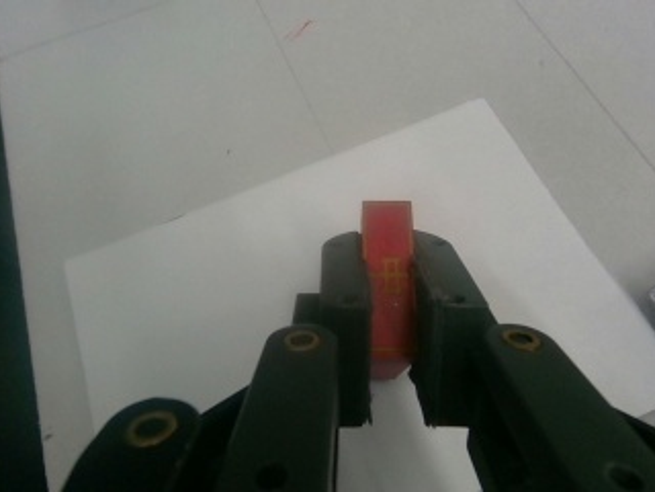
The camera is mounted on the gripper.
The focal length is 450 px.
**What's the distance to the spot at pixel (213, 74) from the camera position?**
The spot at pixel (213, 74) sits about 16.8 cm away.

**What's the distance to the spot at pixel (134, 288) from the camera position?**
The spot at pixel (134, 288) sits about 13.8 cm away.

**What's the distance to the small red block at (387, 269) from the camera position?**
The small red block at (387, 269) sits about 9.5 cm away.

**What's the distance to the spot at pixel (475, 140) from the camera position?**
The spot at pixel (475, 140) sits about 14.6 cm away.

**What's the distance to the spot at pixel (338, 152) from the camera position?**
The spot at pixel (338, 152) sits about 15.0 cm away.

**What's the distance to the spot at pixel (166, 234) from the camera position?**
The spot at pixel (166, 234) sits about 14.4 cm away.

